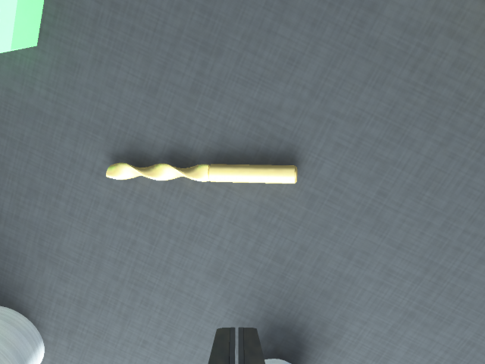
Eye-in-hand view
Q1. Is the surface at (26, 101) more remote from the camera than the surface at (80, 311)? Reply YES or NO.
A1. NO

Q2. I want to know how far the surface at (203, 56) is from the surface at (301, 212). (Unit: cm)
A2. roughly 8.9 centimeters

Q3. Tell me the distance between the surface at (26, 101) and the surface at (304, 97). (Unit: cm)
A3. roughly 13.8 centimeters

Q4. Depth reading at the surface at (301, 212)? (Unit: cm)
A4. roughly 23.6 centimeters

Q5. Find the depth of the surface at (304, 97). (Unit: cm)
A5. roughly 21.5 centimeters

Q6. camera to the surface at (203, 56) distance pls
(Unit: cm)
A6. roughly 21.6 centimeters

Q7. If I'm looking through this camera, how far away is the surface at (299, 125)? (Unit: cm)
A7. roughly 22.0 centimeters

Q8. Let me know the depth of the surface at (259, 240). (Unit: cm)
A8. roughly 24.6 centimeters

